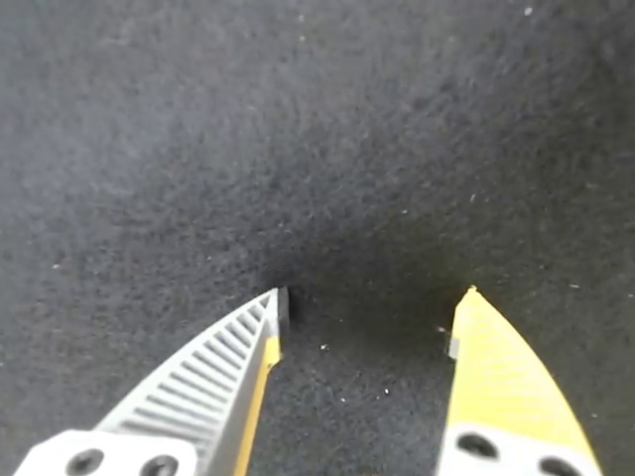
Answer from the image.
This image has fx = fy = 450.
1. Okay, the spot at <408, 394> versus the spot at <419, 151>: which one's closer to the camera?
the spot at <419, 151>
2. How far from the camera would you say the spot at <605, 200> is? In millimeters, please.
81 millimeters
3. Verify: the spot at <49, 196> has smaller depth from the camera than the spot at <3, 414>.
yep
4. Tell me the distance between the camera and the spot at <183, 84>. In millimeters, please.
74 millimeters
5. The spot at <49, 196> is how far from the spot at <183, 84>? In millimeters, please.
35 millimeters
6. Checking: how far is the spot at <164, 323> from my camera right now? In millimeters, please.
97 millimeters
